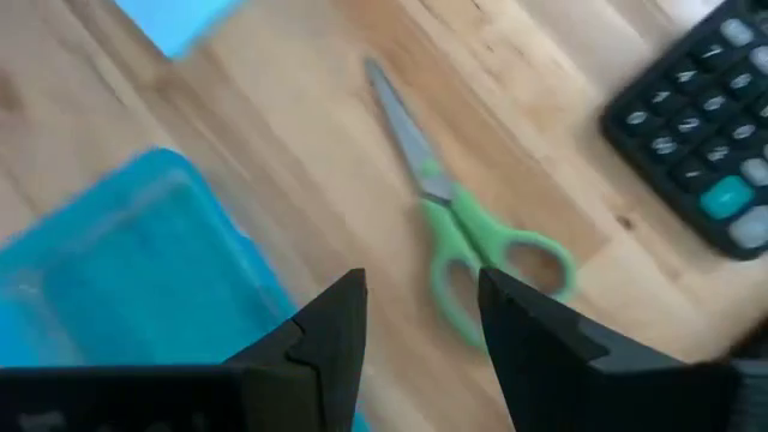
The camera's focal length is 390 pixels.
Looking down the gripper's axis, how far ahead of the tips is the blue notepad at (174, 22)? I need it in inches. Round it. Don't use digits.
seven inches
Which way to the green-handled scissors from the tool tip, left or right?
right
Please say whether the blue notepad at (174, 22) lies to the right of the robot's hand.
no
Looking through the gripper camera, what's the vertical distance between the gripper's aim line and the blue notepad at (174, 22)? I need it in inches. Round it. Don't use digits.
three inches up
How much more forward travel do the fingers need to be level with the green-handled scissors? I need it in inches. Round it. Don't use digits.
four inches
